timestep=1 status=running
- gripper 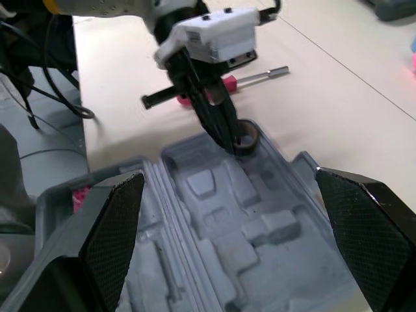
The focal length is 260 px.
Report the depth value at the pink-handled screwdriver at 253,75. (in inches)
approximately 14.9in

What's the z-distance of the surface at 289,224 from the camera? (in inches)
approximately 8.9in

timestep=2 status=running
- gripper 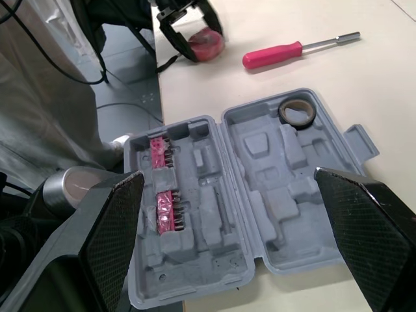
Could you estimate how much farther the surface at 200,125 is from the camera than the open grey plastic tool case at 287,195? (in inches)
approximately 2.2in

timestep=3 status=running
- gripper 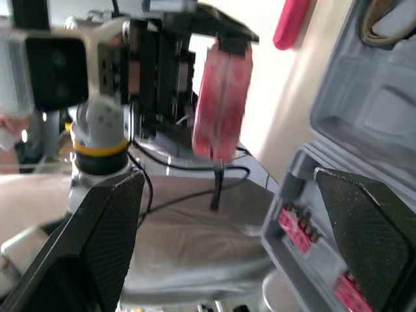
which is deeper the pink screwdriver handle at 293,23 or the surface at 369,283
the pink screwdriver handle at 293,23

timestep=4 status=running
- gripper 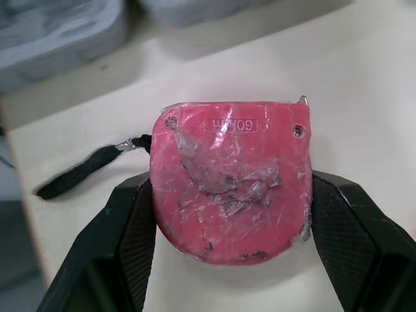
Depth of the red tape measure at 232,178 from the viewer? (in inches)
approximately 3.3in

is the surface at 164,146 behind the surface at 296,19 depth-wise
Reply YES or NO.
NO

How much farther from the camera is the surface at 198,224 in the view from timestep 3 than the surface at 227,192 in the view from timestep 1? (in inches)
15.9in

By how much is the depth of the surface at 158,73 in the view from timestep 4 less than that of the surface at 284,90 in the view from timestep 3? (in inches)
6.1in

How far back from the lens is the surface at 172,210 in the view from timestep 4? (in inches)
approximately 3.3in

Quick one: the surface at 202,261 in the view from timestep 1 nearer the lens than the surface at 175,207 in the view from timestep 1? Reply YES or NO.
YES

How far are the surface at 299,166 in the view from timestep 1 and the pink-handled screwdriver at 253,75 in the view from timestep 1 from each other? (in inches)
approximately 7.1in

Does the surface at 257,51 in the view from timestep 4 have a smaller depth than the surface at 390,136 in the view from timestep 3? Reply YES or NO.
YES

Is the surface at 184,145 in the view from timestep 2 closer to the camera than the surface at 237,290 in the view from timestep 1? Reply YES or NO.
NO

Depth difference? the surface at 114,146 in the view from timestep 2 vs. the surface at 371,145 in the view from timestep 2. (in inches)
approximately 33.4in

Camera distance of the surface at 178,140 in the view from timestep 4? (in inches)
approximately 3.4in

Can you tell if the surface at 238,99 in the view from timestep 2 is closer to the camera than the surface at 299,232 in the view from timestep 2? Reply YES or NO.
NO

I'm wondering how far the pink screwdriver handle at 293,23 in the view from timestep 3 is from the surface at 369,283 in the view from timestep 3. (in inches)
approximately 10.1in

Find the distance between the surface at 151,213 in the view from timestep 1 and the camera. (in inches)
approximately 9.7in

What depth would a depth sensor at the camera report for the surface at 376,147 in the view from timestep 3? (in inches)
approximately 6.6in

